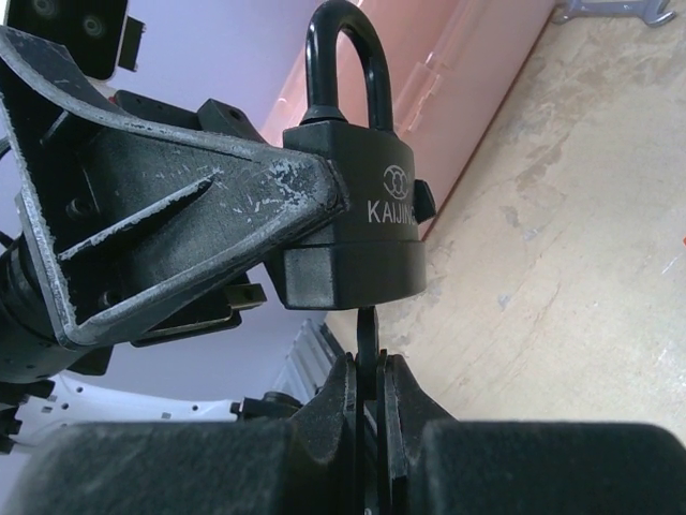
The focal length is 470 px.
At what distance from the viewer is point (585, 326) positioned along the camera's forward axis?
0.350 meters

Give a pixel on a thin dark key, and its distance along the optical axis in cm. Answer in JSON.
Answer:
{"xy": [367, 335], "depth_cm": 13.4}

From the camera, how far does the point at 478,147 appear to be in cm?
56.8

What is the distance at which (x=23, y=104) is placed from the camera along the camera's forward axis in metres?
0.145

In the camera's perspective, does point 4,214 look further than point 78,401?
Yes

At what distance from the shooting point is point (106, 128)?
14.3 cm

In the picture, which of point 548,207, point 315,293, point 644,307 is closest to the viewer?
point 315,293

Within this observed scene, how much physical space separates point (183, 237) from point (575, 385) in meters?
0.320

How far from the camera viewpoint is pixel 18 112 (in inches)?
5.61

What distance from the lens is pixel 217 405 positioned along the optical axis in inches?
19.05

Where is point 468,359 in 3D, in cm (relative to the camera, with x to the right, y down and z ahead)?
(12.4, 10.0, 44.6)

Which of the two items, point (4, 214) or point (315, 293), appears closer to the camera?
point (315, 293)

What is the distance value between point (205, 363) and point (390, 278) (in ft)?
2.377

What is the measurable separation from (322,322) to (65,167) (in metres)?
0.650

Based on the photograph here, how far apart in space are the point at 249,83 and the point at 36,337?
1.783 ft

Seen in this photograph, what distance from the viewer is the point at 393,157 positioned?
129 millimetres

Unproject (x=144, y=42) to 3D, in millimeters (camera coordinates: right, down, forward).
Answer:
(-254, -276, 618)

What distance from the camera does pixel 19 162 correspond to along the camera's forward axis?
0.137m
